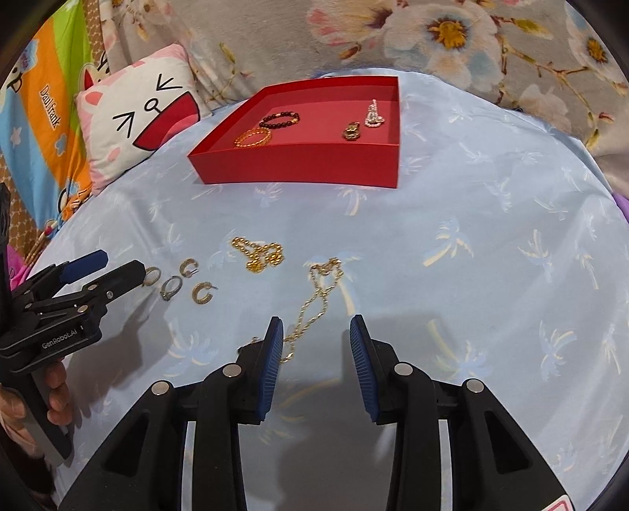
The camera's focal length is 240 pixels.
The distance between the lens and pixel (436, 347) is 4.8 inches.
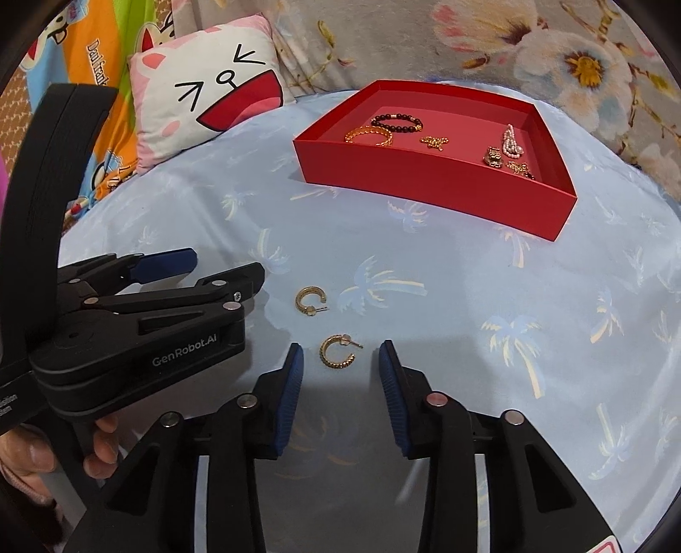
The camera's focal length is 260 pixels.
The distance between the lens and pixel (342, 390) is 4.7 inches.
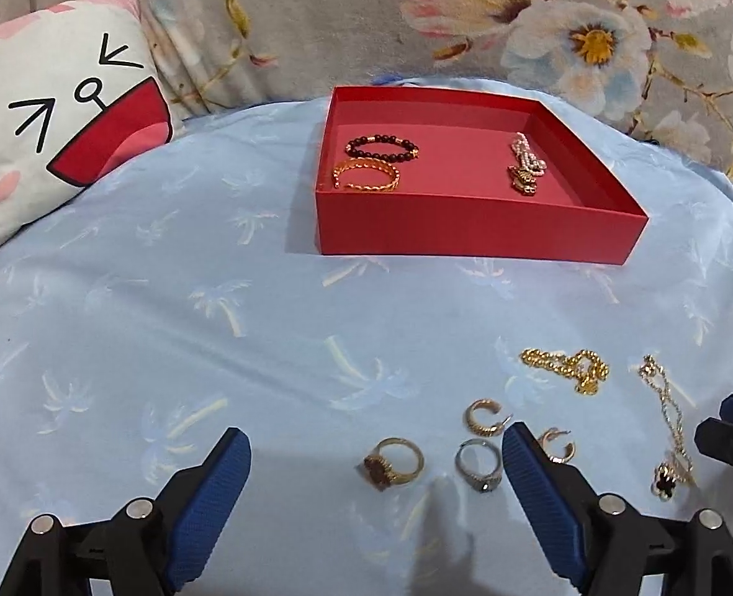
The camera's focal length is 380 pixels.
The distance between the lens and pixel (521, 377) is 7.0 inches.
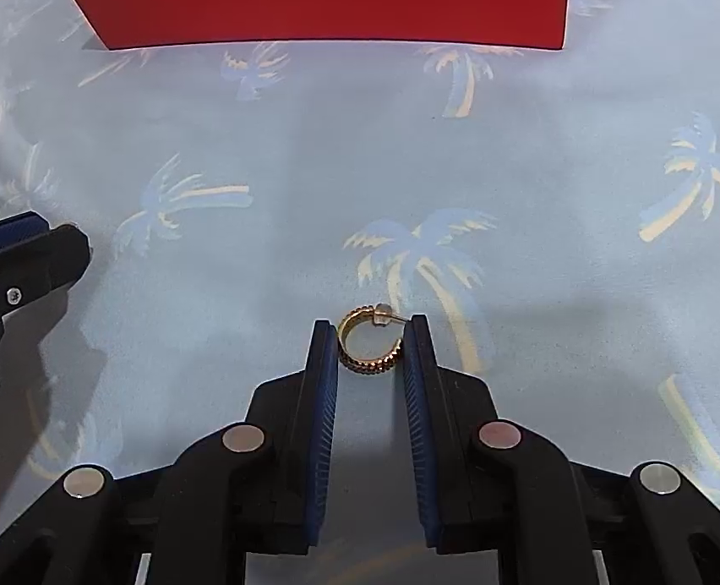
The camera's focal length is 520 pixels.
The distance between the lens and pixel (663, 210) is 5.4 inches.
